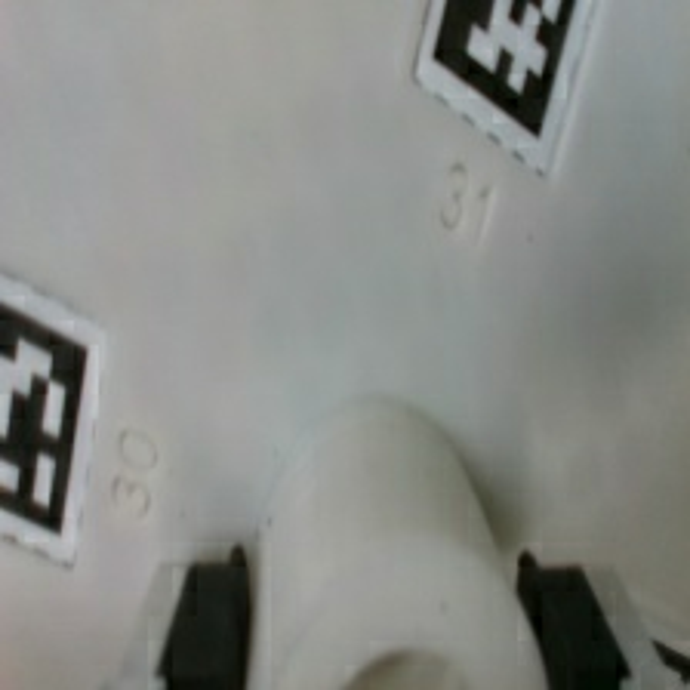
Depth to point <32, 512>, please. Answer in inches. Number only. 3.2
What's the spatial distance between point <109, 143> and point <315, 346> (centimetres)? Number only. 3.5
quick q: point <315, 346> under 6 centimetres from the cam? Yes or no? no
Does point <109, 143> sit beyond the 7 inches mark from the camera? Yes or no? no
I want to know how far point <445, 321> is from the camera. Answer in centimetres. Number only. 8.3
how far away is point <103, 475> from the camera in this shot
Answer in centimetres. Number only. 8.2
